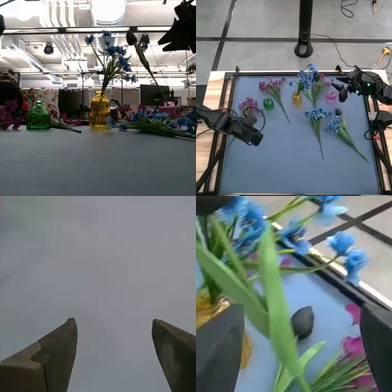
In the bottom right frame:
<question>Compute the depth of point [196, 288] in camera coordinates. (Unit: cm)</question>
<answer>49.5</answer>
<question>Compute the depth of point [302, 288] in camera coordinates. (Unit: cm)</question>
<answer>47.6</answer>
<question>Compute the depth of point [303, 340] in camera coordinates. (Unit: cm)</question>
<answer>40.2</answer>
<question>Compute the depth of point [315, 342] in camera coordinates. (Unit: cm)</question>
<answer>40.0</answer>
